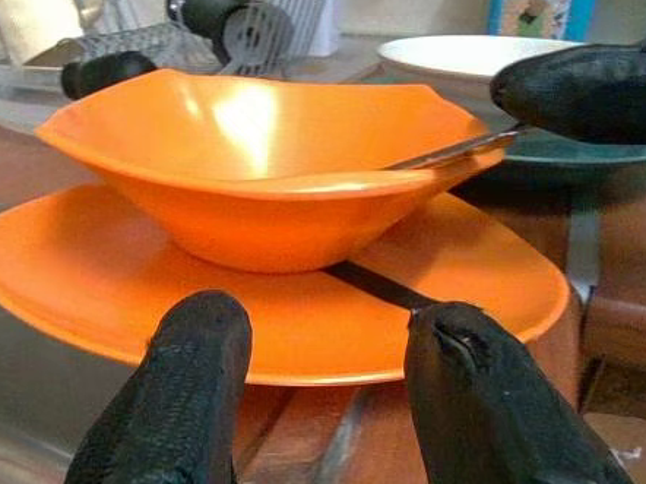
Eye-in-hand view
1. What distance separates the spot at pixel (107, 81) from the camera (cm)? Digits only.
41.3
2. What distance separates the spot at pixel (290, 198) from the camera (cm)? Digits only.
17.7
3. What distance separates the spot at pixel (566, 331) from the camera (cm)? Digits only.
23.0
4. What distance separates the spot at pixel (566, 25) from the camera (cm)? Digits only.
61.9
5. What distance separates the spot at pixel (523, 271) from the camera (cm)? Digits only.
24.4
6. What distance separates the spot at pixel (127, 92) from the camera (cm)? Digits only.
29.5
